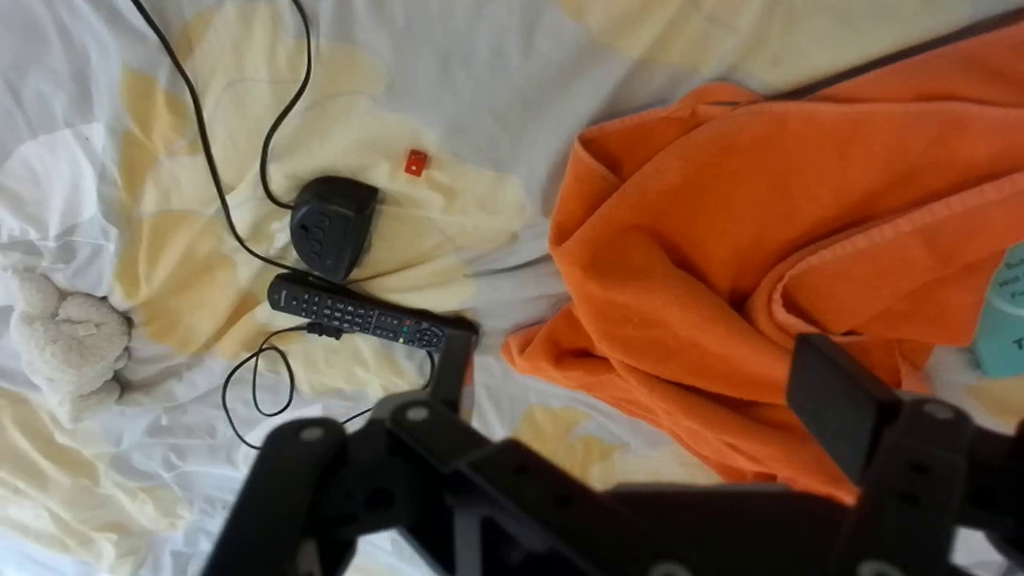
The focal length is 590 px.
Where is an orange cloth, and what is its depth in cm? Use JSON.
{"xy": [679, 232], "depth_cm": 46.2}
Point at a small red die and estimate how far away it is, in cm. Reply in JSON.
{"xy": [416, 162], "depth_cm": 49.2}
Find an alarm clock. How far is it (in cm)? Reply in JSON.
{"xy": [332, 226], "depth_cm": 52.2}
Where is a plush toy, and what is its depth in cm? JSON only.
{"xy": [71, 341], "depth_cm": 62.4}
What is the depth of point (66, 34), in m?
0.474
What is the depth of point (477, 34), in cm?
43.7
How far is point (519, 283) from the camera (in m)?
0.564
